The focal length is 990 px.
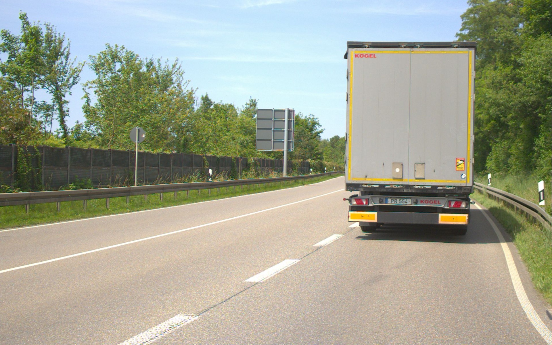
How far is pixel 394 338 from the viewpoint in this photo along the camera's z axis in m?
8.84

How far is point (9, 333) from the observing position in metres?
8.70

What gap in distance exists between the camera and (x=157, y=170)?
40.0 meters

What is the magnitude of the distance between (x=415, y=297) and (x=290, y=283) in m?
1.74

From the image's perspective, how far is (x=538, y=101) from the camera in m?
52.9

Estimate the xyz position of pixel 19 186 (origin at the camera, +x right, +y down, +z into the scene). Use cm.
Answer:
(-697, 47, 2691)

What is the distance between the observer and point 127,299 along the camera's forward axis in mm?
11062

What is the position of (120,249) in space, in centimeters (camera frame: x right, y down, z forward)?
(-277, 143, 1772)

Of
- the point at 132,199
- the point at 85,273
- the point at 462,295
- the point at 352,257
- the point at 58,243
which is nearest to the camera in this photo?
the point at 462,295

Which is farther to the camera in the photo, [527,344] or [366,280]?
[366,280]

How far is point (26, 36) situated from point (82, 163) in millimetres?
17584

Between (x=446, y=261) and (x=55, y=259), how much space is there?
20.8 ft

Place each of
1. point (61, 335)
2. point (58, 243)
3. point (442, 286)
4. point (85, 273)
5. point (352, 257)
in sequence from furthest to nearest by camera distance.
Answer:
1. point (58, 243)
2. point (352, 257)
3. point (85, 273)
4. point (442, 286)
5. point (61, 335)

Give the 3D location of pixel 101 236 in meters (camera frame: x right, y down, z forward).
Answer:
(-3.64, 1.41, 20.74)

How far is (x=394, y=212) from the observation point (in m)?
20.4

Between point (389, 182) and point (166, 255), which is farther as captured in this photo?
point (389, 182)

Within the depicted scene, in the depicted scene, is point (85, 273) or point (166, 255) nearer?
point (85, 273)

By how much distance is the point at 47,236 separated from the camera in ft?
68.4

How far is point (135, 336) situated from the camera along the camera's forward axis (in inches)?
339

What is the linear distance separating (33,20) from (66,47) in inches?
183

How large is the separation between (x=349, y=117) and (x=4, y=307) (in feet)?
33.8

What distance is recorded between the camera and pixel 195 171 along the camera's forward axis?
151ft

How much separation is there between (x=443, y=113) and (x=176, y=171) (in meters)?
24.9
